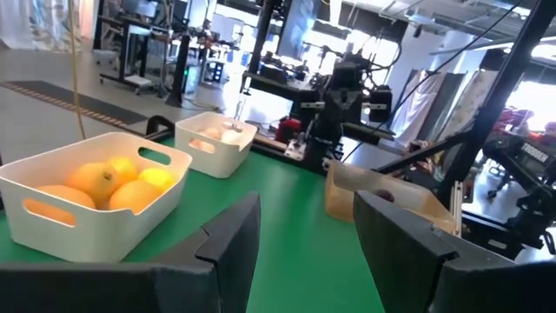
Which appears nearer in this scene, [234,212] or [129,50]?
[234,212]

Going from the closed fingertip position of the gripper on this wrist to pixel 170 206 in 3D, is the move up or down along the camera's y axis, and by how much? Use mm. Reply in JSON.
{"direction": "down", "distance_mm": 51}

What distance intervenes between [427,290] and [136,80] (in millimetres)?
4849

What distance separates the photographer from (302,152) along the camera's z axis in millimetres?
832

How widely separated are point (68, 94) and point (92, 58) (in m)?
2.32

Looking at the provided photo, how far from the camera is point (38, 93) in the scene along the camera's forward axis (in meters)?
3.03

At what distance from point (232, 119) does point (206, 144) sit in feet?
0.57

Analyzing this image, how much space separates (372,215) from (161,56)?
16.446ft

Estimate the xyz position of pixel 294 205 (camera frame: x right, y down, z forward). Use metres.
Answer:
(0.030, 0.094, 0.573)

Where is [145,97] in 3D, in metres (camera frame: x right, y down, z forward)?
(-1.965, -0.898, 4.084)

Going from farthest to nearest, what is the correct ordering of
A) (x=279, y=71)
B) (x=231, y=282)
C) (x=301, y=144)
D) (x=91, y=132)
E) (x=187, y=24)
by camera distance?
(x=187, y=24) > (x=91, y=132) > (x=279, y=71) > (x=301, y=144) > (x=231, y=282)

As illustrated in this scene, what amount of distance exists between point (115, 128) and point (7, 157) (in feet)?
3.30

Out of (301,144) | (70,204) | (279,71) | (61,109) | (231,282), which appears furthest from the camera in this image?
(61,109)

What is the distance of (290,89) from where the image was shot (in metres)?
1.36

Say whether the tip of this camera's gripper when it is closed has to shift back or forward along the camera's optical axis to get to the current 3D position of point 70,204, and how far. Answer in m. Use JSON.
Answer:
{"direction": "forward", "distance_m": 0.159}

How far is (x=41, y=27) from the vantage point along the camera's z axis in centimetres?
420.6

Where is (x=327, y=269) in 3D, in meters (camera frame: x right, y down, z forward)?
(0.071, 0.164, 0.417)

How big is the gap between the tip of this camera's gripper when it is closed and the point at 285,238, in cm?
36.7

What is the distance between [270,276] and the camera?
37.2 cm

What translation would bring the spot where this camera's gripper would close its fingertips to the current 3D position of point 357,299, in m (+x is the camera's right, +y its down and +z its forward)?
(0.094, 0.169, 0.267)

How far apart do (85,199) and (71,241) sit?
0.176 ft

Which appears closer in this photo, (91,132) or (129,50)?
(91,132)

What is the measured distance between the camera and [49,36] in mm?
4318

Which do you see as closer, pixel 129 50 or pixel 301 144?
pixel 301 144

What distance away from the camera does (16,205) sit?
282 millimetres

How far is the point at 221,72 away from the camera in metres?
4.61

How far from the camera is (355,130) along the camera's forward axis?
1305 mm
